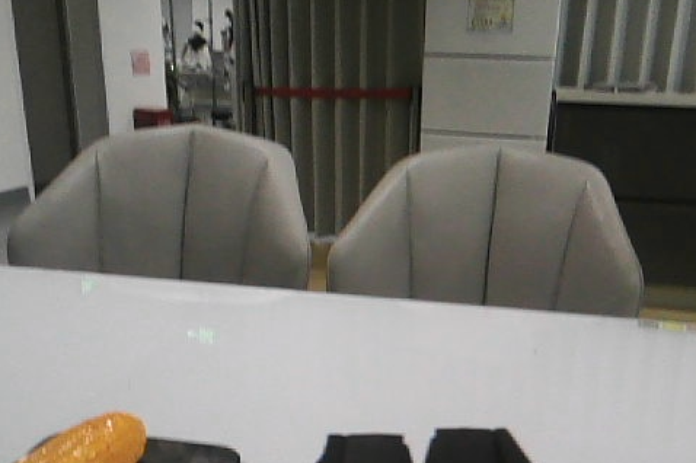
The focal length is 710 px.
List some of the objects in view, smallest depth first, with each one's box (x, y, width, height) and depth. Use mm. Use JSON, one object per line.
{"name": "gray upholstered chair", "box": [328, 146, 316, 170], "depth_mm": 1201}
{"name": "gray upholstered chair", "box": [7, 125, 303, 163], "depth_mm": 1246}

